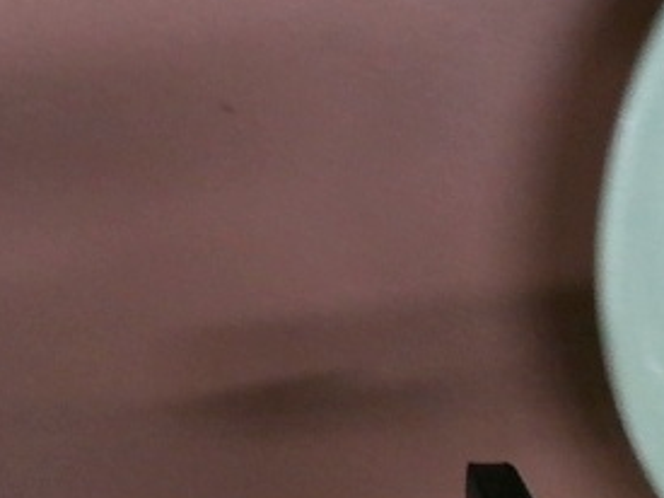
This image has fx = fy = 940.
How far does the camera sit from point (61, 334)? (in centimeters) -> 20.4 centimeters
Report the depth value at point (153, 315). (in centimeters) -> 20.3 centimeters
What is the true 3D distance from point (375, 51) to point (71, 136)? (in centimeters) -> 6.5 centimeters
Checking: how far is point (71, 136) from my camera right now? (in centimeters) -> 19.1 centimeters
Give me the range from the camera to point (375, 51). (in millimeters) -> 189 millimeters
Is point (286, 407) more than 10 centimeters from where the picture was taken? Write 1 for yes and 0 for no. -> 1
